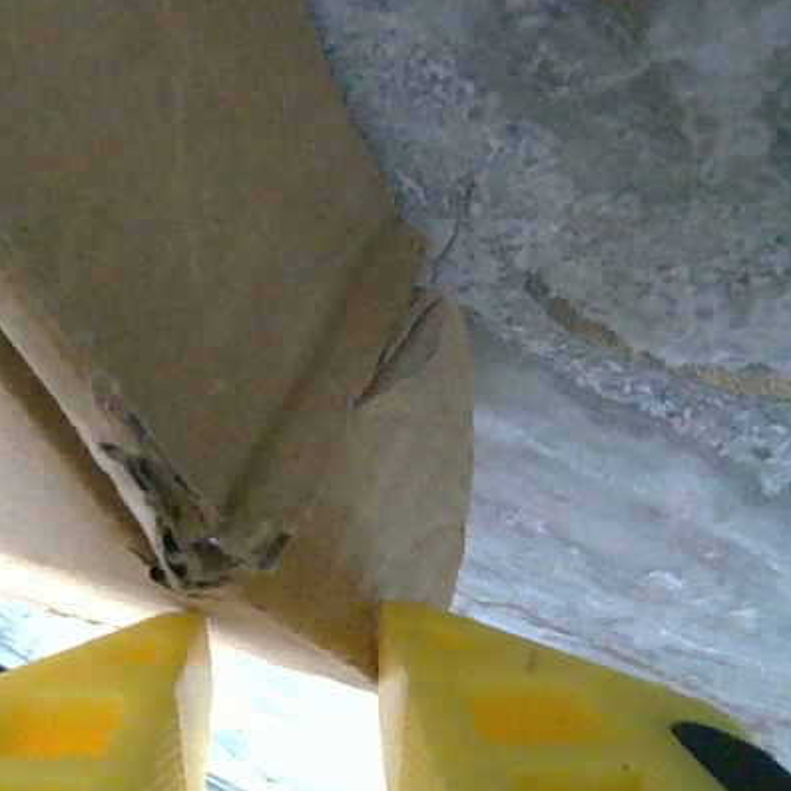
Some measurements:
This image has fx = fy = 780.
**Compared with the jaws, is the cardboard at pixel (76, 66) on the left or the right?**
That's left.

